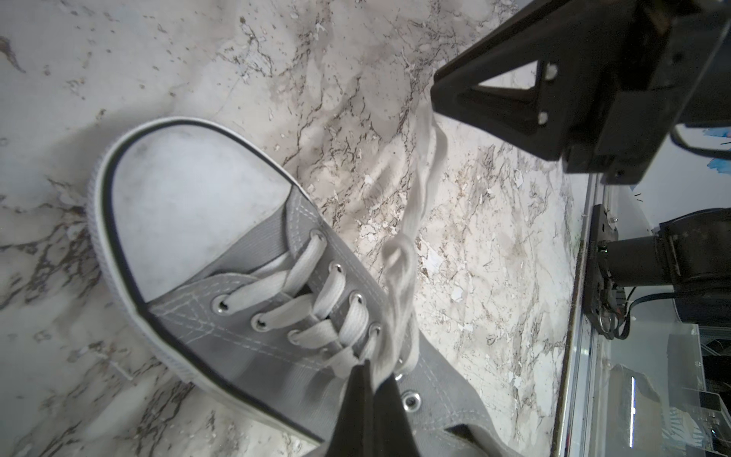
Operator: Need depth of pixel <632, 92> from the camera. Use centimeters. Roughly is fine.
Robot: 10 centimeters
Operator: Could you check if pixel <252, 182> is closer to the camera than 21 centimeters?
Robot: yes
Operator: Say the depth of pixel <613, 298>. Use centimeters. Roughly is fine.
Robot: 35 centimeters
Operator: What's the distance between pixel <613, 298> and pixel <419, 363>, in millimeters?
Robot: 384 millimeters
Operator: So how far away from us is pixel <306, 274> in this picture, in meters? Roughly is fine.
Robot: 0.11 meters
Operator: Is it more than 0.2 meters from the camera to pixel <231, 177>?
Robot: no
